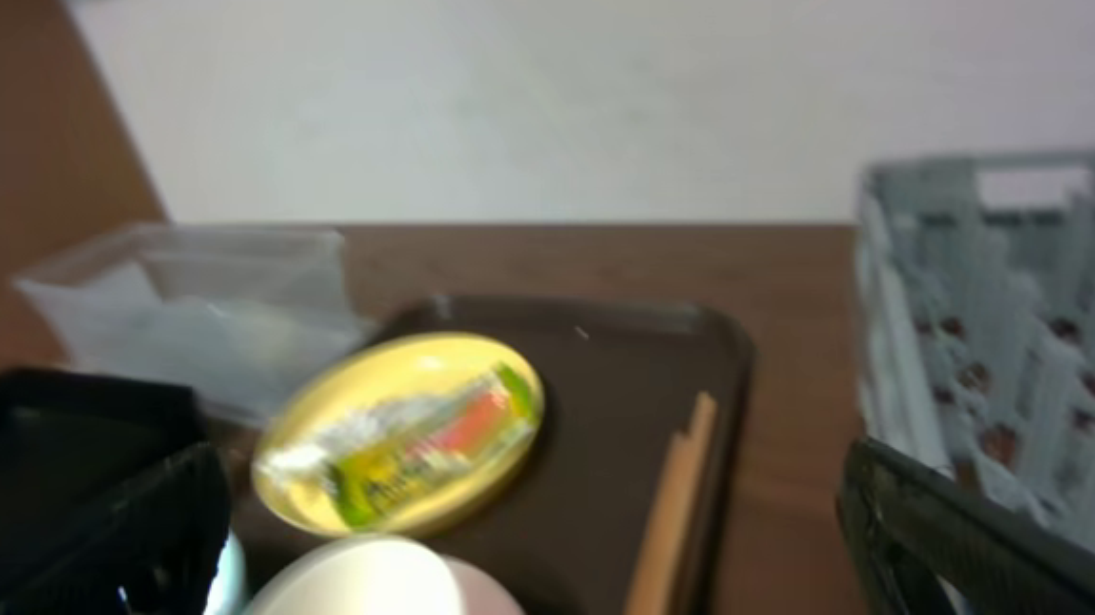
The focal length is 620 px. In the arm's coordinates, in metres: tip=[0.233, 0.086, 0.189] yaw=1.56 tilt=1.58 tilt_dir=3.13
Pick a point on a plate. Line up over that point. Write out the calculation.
Plate: pixel (427, 364)
Spot straight below the gripper: below the image
Error right in the image ≈ -0.114 m
Error up in the image ≈ 0.324 m
Image right, in the arm's axes = (cos(yaw), sin(yaw)) = (cos(1.56), sin(1.56)) = (0.011, 1.000)
Image up, in the arm's axes = (-sin(yaw), cos(yaw)) = (-1.000, 0.011)
Move = error right × image right + error up × image up = -0.114 × (0.011, 1.000) + 0.324 × (-1.000, 0.011) = (-0.325, -0.110) m
New position = tip + move = (0.233, 0.086) + (-0.325, -0.110) = (-0.092, -0.024) m
Distance to move = √((-0.325)² + (-0.110)²) = 0.343 m
Lined up before the move (within 0.02 m)? 0.343 ≥ 0.02, so no
